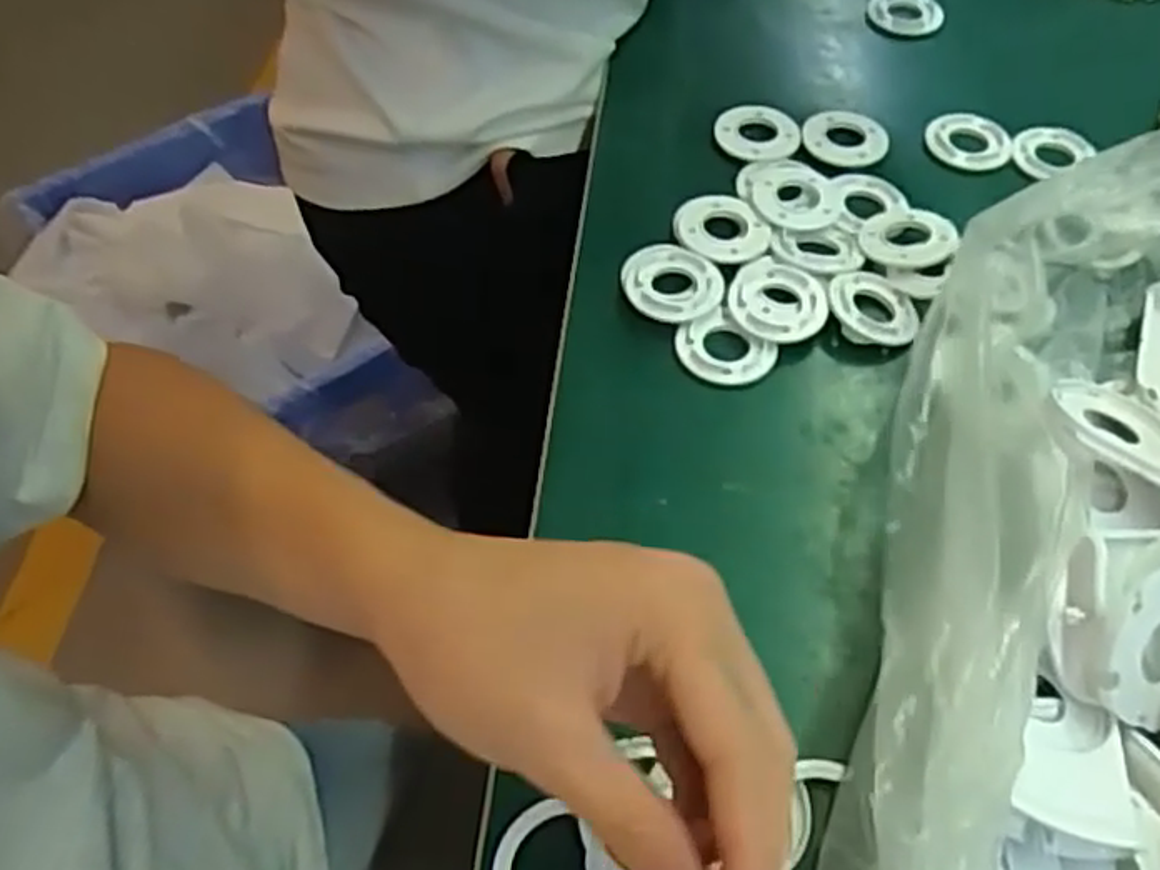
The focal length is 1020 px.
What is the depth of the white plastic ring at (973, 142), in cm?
54.3
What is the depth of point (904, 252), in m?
0.479
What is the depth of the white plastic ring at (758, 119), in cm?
53.9
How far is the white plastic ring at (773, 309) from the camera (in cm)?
46.2
